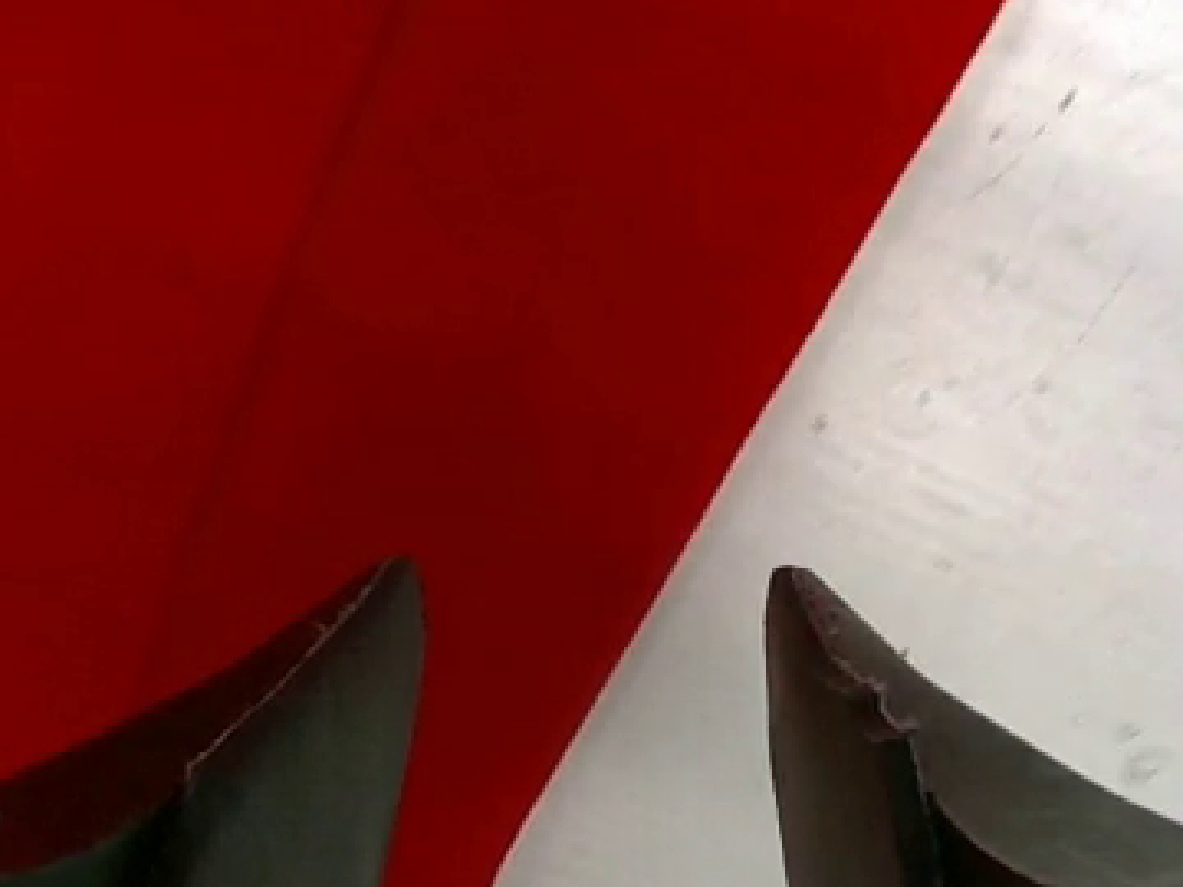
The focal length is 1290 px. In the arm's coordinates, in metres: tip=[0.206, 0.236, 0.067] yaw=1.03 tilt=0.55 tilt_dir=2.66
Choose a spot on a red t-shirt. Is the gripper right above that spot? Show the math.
Red t-shirt: pixel (90, 142)
Spot straight below the gripper: (616, 458)
Offset right in the picture ≈ -0.074 m
Offset up in the picture ≈ 0.046 m
Picture right, in the arm's axes = (cos(yaw), sin(yaw)) = (cos(1.03), sin(1.03)) = (0.515, 0.857)
Picture up, in the arm's axes = (-sin(yaw), cos(yaw)) = (-0.857, 0.515)
Move = offset right · picture right + offset up · picture up = -0.074 · (0.515, 0.857) + 0.046 · (-0.857, 0.515) = (-0.078, -0.040) m
Target = tip + move = (0.206, 0.236) + (-0.078, -0.040) = (0.128, 0.196) m
Length of the move = √((-0.078)² + (-0.040)²) = 0.088 m
Lined up (within 0.02 m)? 0.088 ≥ 0.02, so no
